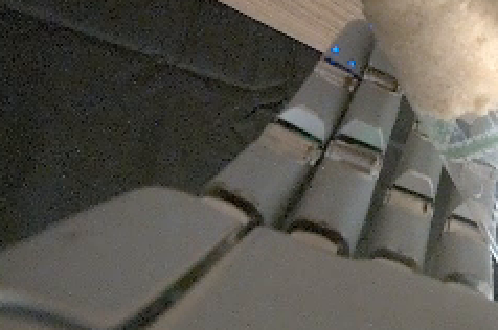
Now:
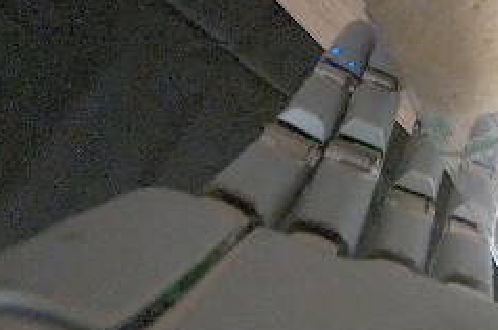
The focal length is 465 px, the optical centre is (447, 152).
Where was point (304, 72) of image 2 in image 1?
[256, 56]
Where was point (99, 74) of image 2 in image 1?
[42, 135]
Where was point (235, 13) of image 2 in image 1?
[161, 19]
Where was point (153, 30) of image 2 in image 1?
[81, 68]
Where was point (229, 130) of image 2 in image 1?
[202, 143]
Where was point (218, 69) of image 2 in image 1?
[167, 85]
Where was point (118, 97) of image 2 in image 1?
[73, 151]
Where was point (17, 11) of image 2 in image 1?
out of view
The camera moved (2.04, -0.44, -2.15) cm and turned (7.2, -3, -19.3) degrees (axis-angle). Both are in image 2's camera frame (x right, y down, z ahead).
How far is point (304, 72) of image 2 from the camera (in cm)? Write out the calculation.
Same point in image 1: (256, 56)
Lens distortion: small, but non-square pixels can throw off triangulation
Depth by eye ≈ 55.8 cm
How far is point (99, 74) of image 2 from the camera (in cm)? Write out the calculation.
Same point in image 1: (42, 135)
Lens distortion: small, but non-square pixels can throw off triangulation
Depth by eye ≈ 42.6 cm
